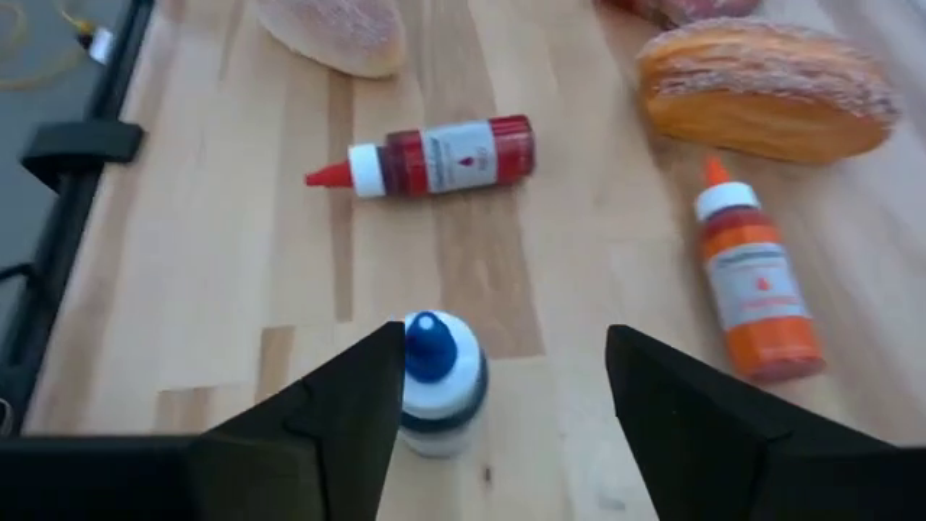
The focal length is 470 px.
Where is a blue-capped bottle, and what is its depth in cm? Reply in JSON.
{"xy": [444, 359], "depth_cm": 12.4}
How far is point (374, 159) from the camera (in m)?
0.238
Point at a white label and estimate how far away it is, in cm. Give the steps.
Location: (757, 294)
Endpoints: (744, 244), (764, 318)
Apparent size = √((764 − 744)² + (318 − 244)²) = 77 px
Actual size ≈ 3.5 cm
Distance = focal length × actual size / apparent size = 470 × 3.5 / 77 = 21.4 cm
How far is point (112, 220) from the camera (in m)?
0.251
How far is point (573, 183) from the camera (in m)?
0.272
